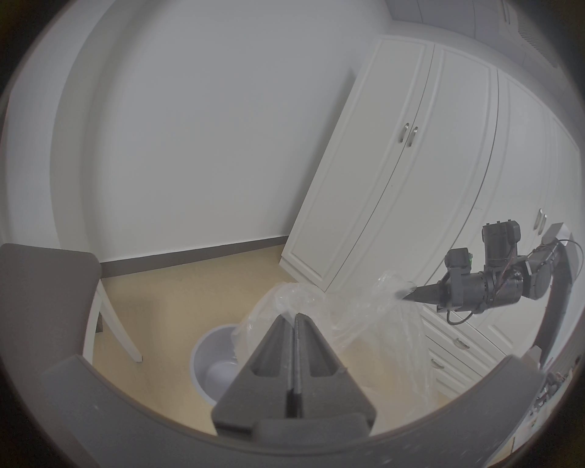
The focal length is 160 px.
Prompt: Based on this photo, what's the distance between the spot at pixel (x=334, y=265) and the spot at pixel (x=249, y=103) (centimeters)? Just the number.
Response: 93.5

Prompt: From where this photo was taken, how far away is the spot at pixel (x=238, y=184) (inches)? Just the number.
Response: 31.4

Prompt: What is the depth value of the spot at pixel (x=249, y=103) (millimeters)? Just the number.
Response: 578

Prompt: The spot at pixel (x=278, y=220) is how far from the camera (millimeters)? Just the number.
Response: 1226

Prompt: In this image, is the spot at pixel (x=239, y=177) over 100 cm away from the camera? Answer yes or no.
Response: no

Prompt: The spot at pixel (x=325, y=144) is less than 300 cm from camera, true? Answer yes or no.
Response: yes

